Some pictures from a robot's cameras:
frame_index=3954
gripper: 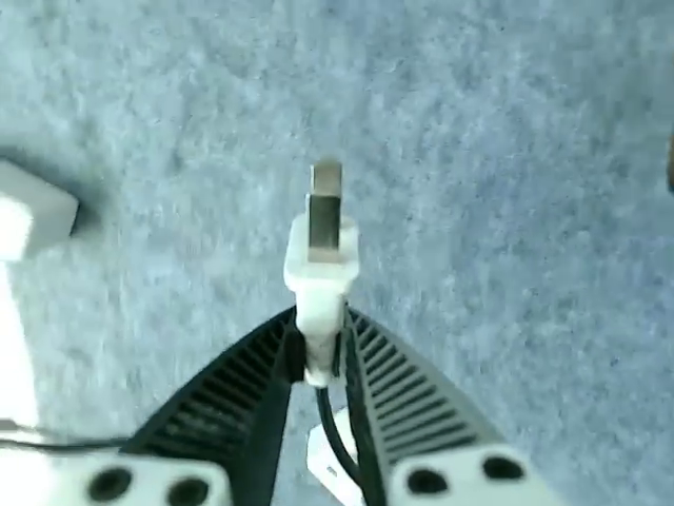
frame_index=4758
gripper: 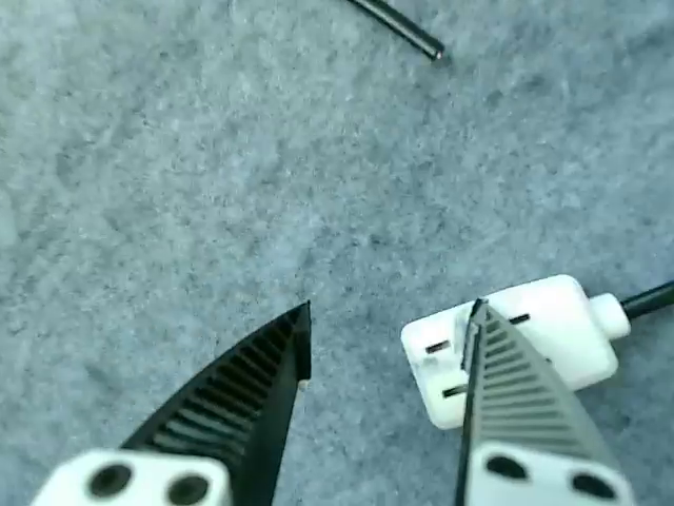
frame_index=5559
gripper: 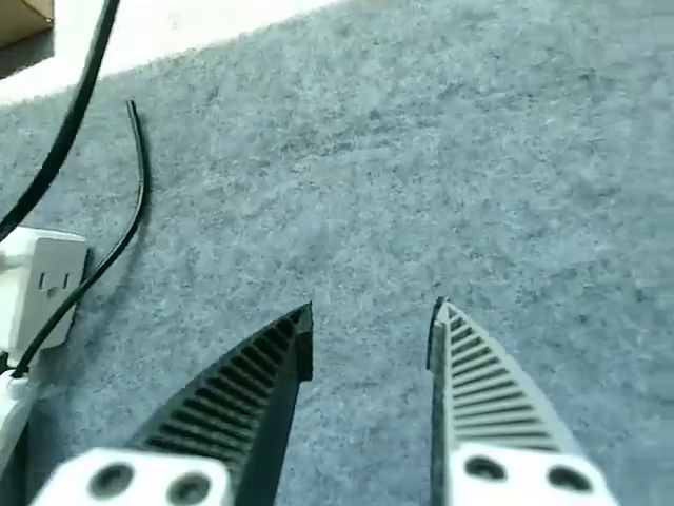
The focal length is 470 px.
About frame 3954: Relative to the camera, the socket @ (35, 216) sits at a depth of 17.1 centimeters.
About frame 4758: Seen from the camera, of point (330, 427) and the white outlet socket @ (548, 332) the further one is point (330, 427).
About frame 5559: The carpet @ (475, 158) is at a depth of 17.1 centimeters.
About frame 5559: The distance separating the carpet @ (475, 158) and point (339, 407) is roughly 10.1 centimeters.
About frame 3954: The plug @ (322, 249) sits 11.0 centimeters from the camera.
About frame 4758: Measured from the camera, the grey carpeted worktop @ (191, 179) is 14.0 centimeters away.
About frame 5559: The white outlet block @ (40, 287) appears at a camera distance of 19.0 centimeters.
